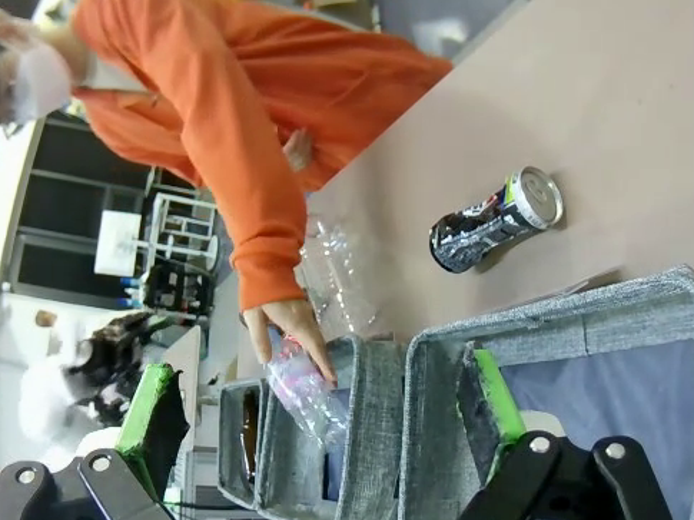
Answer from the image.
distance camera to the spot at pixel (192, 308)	484 cm
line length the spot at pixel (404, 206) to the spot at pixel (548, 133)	25 cm
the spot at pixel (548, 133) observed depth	46 cm
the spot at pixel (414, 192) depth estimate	66 cm
